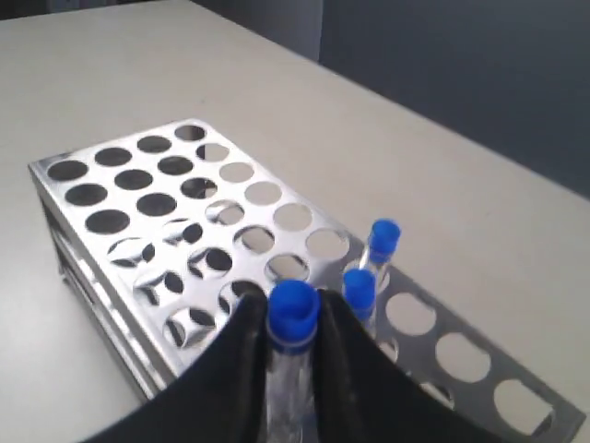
Q: the depth at the spot at pixel column 172, row 317, in centimetres? Use a full sentence.
A: The distance between the lens and the spot at pixel column 172, row 317 is 18.4 cm.
Q: the camera and the spot at pixel column 231, row 99 more than 96 cm apart? Yes or no?
A: No
Q: Is the spot at pixel column 190, row 19 further away from the camera than the spot at pixel column 285, row 69? Yes or no?
A: Yes
Q: Compute the norm of the vector from the spot at pixel column 60, row 369 to the spot at pixel column 190, row 19. Answer in centimetres. Use a full sentence.
A: Measured point to point, the spot at pixel column 60, row 369 and the spot at pixel column 190, row 19 are 65.7 cm apart.
